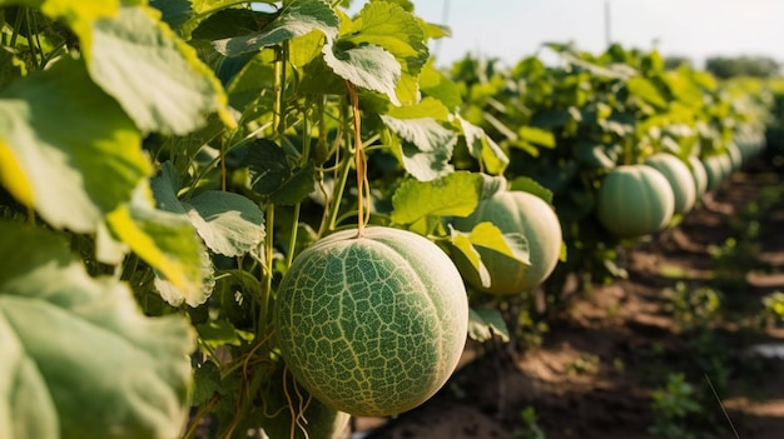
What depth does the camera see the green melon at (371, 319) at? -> 91.6 centimetres
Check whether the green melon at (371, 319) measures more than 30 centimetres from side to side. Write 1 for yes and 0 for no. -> 0
